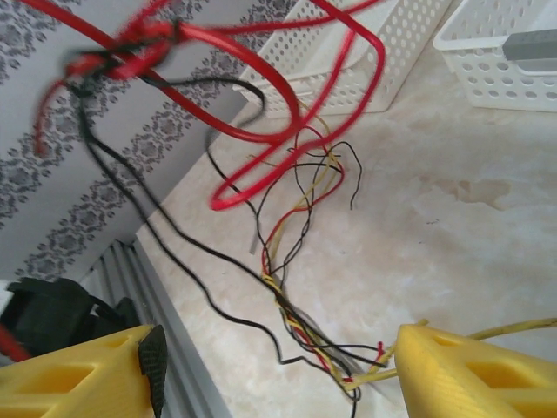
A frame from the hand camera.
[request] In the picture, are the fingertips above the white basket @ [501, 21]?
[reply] no
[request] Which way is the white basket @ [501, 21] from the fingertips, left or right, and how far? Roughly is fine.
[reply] right 212 mm
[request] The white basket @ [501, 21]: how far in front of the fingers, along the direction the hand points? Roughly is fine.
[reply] 298 mm
